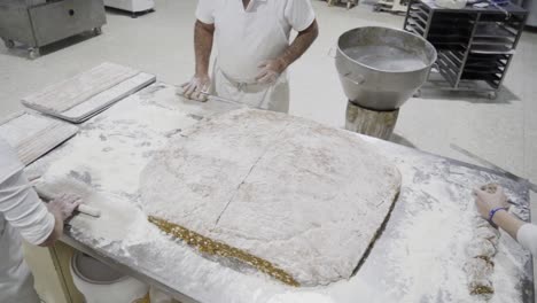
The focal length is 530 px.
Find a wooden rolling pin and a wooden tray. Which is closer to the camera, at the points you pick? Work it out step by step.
Wooden rolling pin: at (79, 208), depth ≈ 190.6 cm
Wooden tray: at (88, 92), depth ≈ 255.0 cm
Comparison: 190.6 < 255.0
Closer: wooden rolling pin
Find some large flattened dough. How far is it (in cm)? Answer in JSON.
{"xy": [274, 189], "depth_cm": 192.2}
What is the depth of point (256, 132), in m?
2.223
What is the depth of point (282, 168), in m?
2.010
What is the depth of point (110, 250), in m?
1.790
